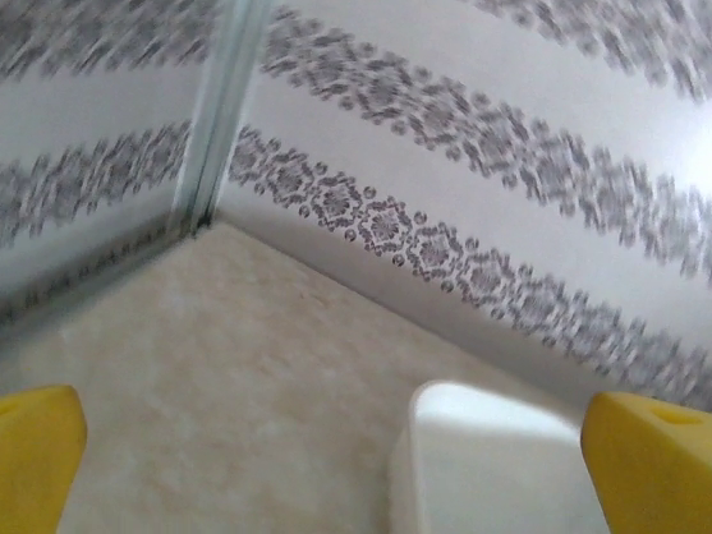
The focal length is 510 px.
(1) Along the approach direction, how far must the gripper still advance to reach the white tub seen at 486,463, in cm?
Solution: 20.8 centimeters
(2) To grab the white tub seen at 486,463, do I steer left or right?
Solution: right
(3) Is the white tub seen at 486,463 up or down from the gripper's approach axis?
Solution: down
